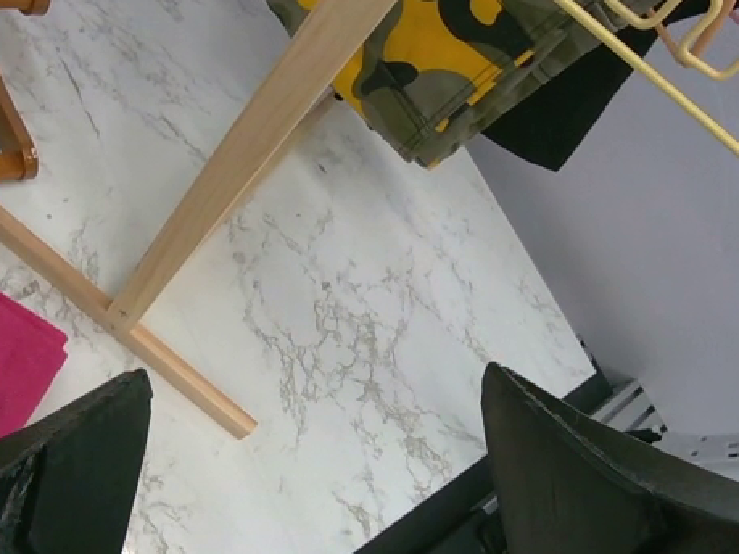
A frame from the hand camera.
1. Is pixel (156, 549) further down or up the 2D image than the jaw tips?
down
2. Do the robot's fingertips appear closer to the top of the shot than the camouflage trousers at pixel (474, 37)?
no
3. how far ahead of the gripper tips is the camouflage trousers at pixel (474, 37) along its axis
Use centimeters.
36.0 cm
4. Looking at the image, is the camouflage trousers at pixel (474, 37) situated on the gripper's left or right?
right
